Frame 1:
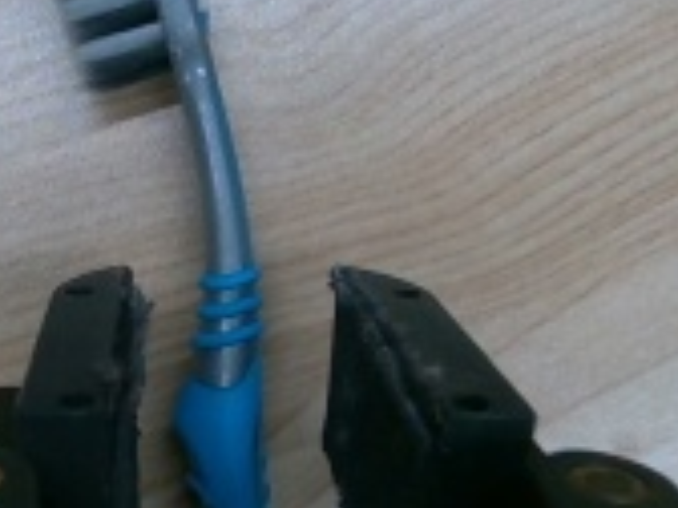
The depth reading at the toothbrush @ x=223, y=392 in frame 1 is 4.1 in.
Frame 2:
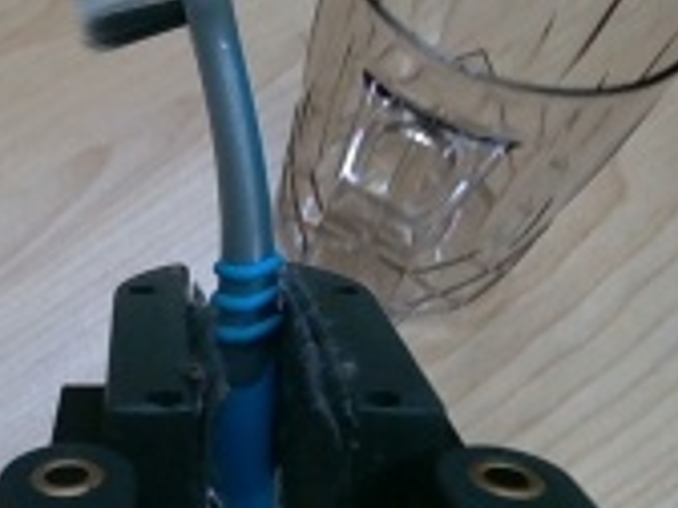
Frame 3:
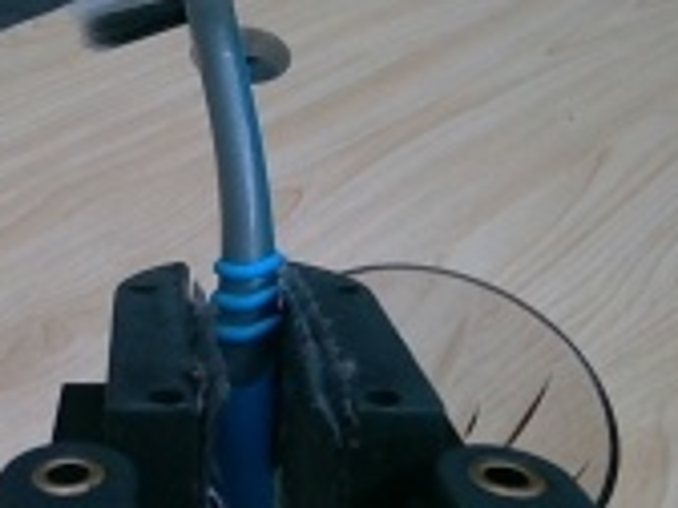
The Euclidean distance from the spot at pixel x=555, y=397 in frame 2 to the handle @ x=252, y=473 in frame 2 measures 6.8 in.
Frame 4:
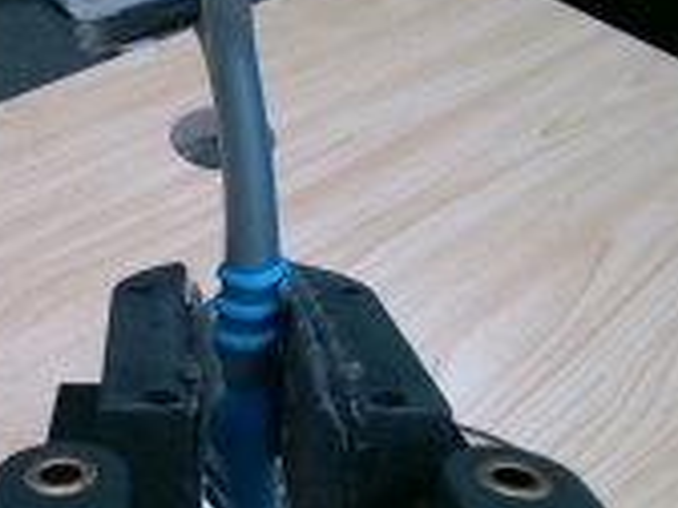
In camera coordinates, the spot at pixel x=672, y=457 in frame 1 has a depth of 4.9 in.
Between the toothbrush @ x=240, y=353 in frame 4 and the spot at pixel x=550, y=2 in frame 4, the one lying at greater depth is the spot at pixel x=550, y=2 in frame 4.
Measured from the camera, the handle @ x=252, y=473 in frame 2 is 3.8 in away.
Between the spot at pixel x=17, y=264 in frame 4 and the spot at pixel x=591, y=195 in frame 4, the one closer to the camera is the spot at pixel x=17, y=264 in frame 4.
